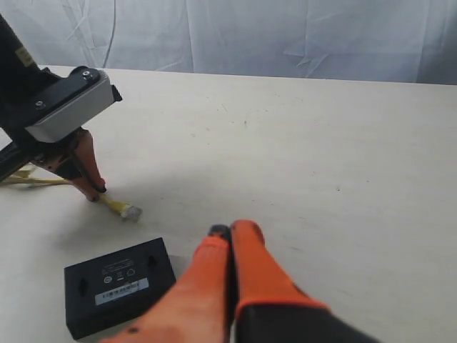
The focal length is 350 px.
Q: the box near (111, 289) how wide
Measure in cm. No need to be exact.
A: 6 centimeters
